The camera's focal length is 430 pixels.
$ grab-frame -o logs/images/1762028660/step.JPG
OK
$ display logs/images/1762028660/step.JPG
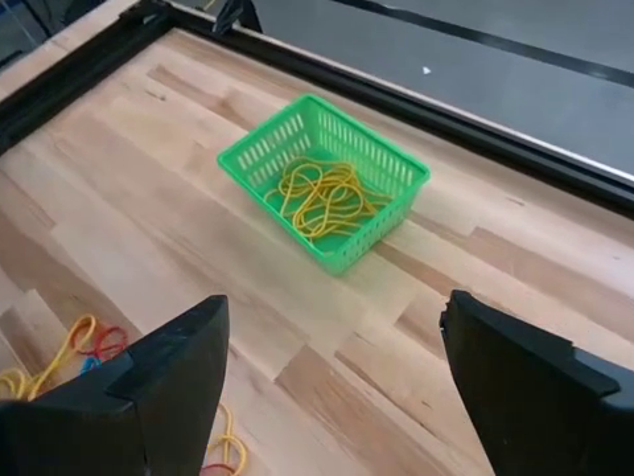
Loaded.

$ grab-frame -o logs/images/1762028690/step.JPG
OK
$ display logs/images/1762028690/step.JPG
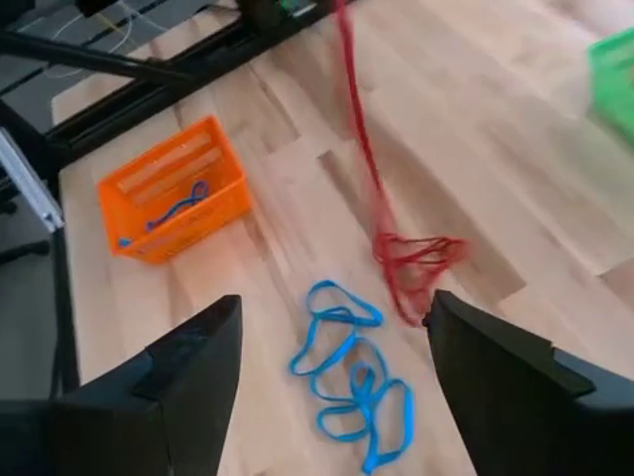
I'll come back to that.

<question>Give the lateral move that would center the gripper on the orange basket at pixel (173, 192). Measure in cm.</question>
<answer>16.0 cm to the left</answer>
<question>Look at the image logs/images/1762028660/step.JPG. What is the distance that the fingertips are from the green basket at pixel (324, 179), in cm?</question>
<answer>30.3 cm</answer>
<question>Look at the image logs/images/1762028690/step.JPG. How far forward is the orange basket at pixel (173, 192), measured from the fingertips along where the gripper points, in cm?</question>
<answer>39.3 cm</answer>
